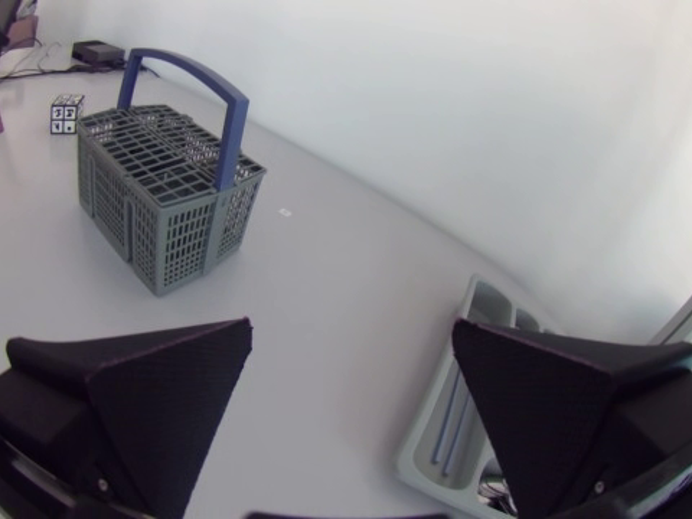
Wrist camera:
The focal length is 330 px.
Q1. I want to know how far the spot at pixel (609, 108) is from the camera.
A1. 46.2 centimetres

Q2. I want to know how far the spot at pixel (385, 323) is from the camera.
A2. 42.3 centimetres

Q3. I want to know how far the grey drawer tray at (449, 418) is from the camera.
A3. 33.6 centimetres

Q4. I want to know how far the spot at pixel (369, 361) is from the camera.
A4. 36.6 centimetres

Q5. I want to know how far the spot at pixel (154, 16) is from the camera.
A5. 71.3 centimetres

Q6. I want to know how far the spot at pixel (469, 250) is from the camera.
A6. 70.9 centimetres

